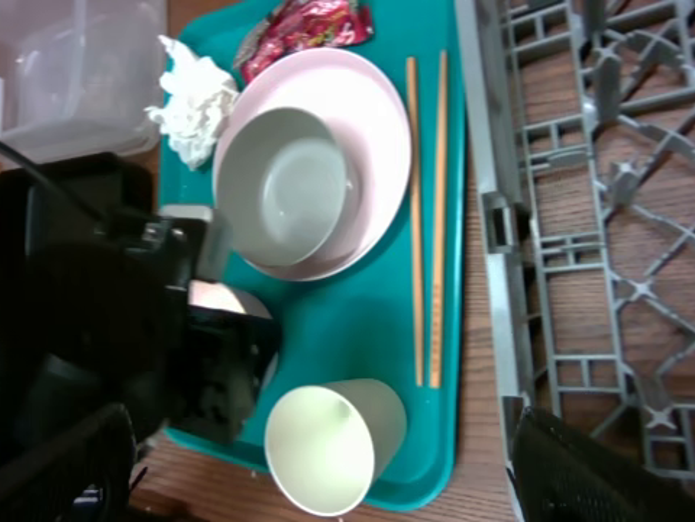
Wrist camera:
Report the depth value at the surface at 201,451. Round it.
42 cm
What is the depth value of the surface at 280,135? Round it.
37 cm
Which one is closer up, the surface at 574,108 or the surface at 45,231?
the surface at 574,108
The surface at 296,45 or the surface at 640,335: which one is farther away from the camera?
the surface at 296,45
what depth is the surface at 436,36 at
Round it.
35 cm
